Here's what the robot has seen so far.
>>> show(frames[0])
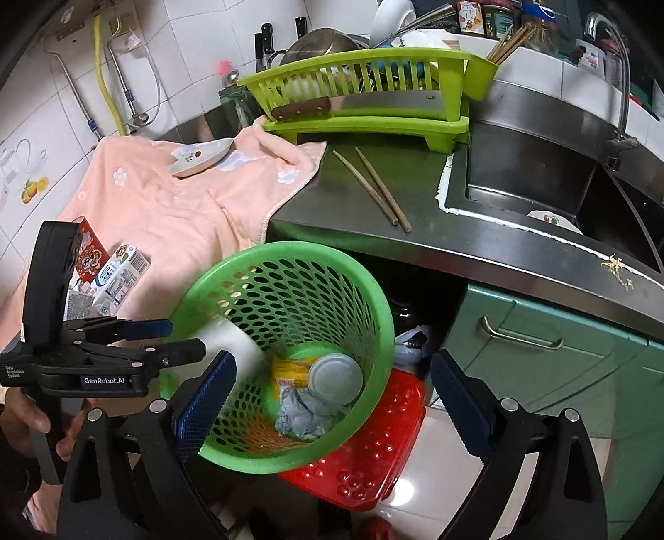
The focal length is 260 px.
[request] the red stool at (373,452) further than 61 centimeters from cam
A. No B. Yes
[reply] A
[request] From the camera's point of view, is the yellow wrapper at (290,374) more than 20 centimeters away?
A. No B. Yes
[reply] B
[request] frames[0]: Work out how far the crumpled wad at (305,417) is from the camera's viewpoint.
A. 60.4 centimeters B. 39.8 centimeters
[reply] B
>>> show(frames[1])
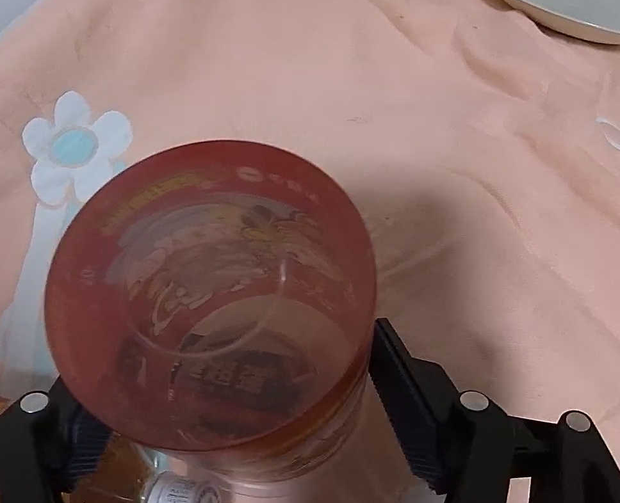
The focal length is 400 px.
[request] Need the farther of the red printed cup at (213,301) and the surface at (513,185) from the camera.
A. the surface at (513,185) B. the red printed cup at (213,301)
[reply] A
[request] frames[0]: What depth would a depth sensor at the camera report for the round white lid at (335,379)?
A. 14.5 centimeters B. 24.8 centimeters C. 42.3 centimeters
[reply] C
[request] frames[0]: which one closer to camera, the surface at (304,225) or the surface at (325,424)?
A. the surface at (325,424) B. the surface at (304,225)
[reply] B
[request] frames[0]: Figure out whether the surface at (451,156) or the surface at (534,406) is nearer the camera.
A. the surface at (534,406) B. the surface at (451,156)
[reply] B
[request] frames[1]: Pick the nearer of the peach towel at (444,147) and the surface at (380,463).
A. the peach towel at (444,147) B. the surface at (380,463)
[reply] B
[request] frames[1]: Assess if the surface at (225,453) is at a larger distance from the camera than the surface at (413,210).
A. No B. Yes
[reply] A
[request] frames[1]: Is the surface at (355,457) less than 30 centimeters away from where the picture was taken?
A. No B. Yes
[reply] B
